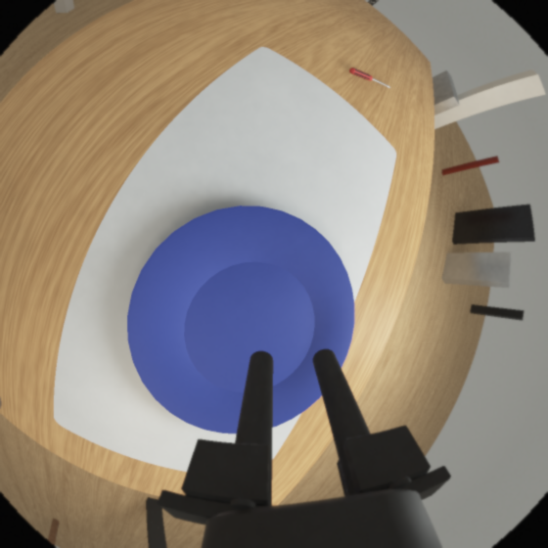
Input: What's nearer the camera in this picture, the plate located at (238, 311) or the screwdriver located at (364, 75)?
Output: The plate.
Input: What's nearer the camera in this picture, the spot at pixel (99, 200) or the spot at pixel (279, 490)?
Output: The spot at pixel (99, 200).
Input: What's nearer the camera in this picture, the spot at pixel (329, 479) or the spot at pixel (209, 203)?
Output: The spot at pixel (209, 203).
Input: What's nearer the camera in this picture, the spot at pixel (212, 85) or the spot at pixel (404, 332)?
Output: The spot at pixel (212, 85).
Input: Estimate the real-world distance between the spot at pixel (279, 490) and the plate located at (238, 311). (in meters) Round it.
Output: 0.31 meters.
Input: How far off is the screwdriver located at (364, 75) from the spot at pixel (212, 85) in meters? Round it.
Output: 0.29 meters.
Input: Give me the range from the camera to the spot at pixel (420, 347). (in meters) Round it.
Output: 1.52 meters.
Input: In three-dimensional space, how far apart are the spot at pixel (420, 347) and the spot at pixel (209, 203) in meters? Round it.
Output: 2.02 meters.
